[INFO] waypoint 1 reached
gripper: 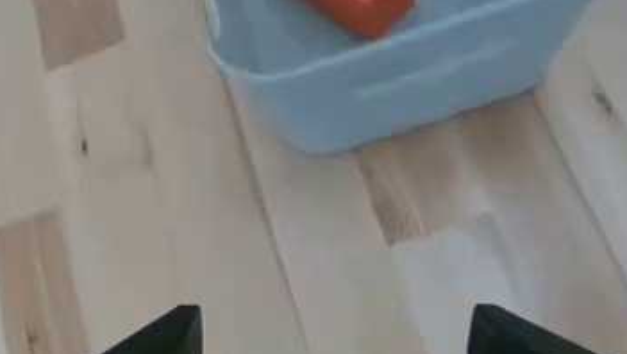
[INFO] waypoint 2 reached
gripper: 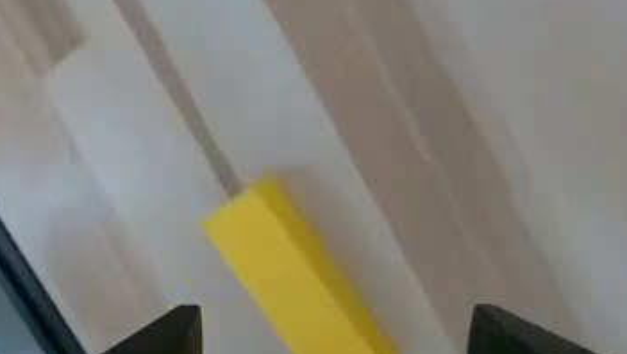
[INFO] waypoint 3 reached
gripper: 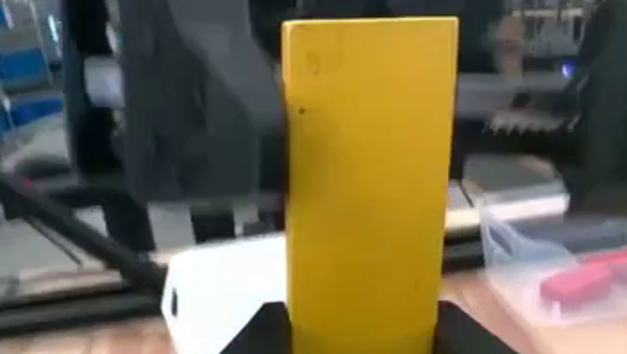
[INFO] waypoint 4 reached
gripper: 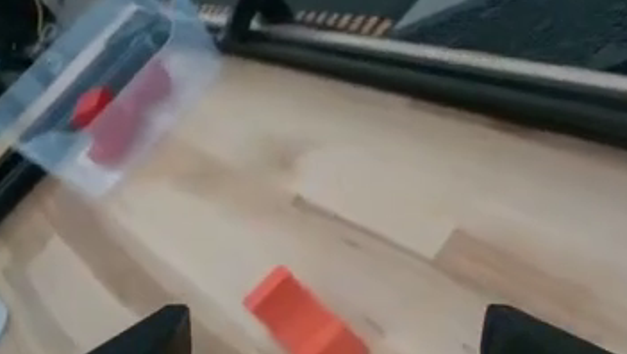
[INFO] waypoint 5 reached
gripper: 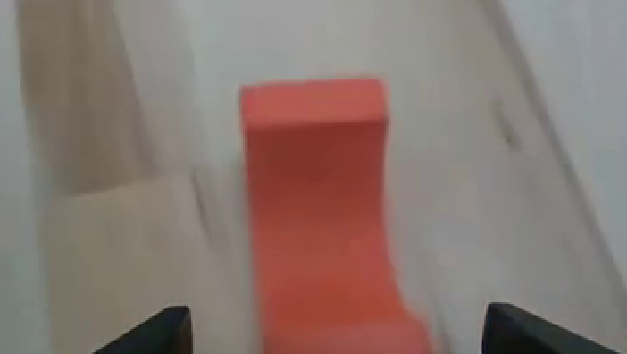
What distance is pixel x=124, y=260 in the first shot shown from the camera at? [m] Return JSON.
{"result_m": 0.253}
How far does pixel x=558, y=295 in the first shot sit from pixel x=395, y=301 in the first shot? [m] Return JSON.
{"result_m": 0.061}
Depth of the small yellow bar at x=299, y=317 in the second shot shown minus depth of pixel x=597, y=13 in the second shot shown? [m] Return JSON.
{"result_m": 0.029}
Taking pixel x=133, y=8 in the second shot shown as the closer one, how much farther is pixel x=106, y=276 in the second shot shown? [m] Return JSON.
{"result_m": 0.033}
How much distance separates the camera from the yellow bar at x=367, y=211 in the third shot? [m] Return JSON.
{"result_m": 0.090}
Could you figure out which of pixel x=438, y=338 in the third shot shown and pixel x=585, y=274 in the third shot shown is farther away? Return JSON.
{"result": "pixel x=585, y=274 in the third shot shown"}
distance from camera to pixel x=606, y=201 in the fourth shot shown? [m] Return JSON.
{"result_m": 0.279}
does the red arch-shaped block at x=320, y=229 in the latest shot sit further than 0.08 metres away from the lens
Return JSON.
{"result": true}
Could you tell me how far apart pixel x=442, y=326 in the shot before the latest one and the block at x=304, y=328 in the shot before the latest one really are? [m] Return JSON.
{"result_m": 0.069}
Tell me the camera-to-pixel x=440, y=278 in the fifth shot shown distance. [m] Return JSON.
{"result_m": 0.132}
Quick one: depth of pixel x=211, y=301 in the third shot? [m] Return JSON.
{"result_m": 0.522}
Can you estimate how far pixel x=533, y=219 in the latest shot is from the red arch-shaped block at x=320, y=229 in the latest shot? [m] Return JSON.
{"result_m": 0.055}
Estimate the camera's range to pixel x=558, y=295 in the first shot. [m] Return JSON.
{"result_m": 0.219}
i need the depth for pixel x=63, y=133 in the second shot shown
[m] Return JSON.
{"result_m": 0.201}
